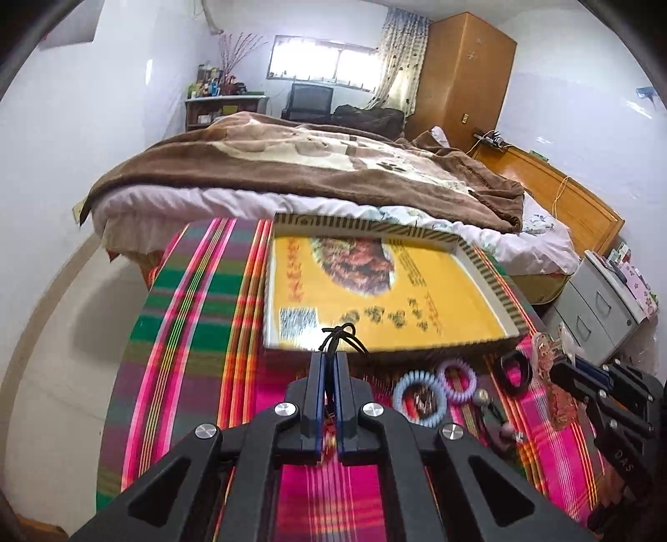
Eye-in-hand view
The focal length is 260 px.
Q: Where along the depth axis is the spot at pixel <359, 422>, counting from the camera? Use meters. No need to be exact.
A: Roughly 0.07 m from the viewpoint.
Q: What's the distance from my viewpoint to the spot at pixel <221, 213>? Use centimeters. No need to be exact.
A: Roughly 52 cm from the viewpoint.
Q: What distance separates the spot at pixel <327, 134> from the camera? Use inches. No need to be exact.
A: It's 54 in away.
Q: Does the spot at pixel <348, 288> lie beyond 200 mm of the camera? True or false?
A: true
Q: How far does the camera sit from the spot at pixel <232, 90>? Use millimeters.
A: It's 1768 mm away.
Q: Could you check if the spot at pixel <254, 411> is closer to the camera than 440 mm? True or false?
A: true
